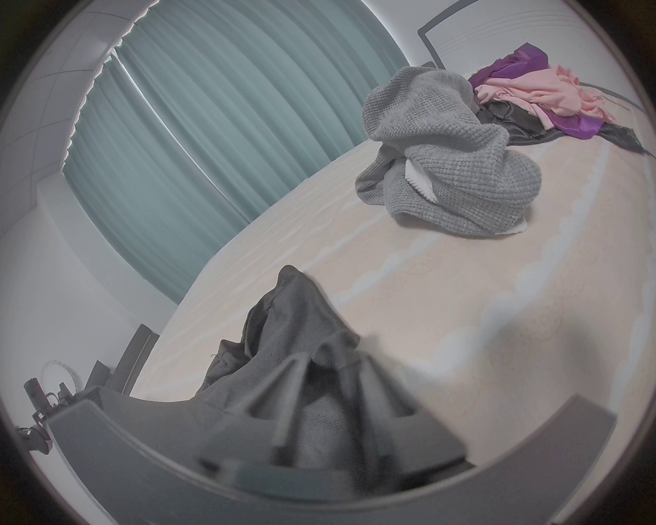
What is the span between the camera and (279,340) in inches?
4.65

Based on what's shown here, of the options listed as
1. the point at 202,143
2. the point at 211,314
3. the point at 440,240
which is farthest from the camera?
the point at 202,143

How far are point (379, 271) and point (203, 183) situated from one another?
61.14 inches

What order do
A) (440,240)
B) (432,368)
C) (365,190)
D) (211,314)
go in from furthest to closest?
1. (211,314)
2. (365,190)
3. (440,240)
4. (432,368)

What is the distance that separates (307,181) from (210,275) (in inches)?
23.83

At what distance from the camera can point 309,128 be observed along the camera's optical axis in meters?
1.02

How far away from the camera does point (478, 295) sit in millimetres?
76

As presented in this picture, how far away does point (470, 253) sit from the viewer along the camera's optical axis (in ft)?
0.31

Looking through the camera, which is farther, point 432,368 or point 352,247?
point 352,247

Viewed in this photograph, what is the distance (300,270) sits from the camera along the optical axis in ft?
0.69

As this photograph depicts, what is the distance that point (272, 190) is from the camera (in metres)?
1.25

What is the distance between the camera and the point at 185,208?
3.995ft

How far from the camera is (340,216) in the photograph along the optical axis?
0.825ft

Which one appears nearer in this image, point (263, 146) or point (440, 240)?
point (440, 240)

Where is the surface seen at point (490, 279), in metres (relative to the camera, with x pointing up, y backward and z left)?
(-0.009, -0.077, -0.091)

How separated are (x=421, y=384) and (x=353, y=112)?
142.6 cm

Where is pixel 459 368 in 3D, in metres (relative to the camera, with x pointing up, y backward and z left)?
(-0.048, -0.061, -0.059)

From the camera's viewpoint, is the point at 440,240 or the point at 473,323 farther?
the point at 440,240

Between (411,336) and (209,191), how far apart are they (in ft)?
5.19

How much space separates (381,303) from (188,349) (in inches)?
13.85

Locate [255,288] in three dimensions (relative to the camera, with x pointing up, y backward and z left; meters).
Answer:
(-0.038, -0.250, 0.107)

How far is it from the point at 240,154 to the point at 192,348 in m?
1.29

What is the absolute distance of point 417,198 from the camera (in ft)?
0.41
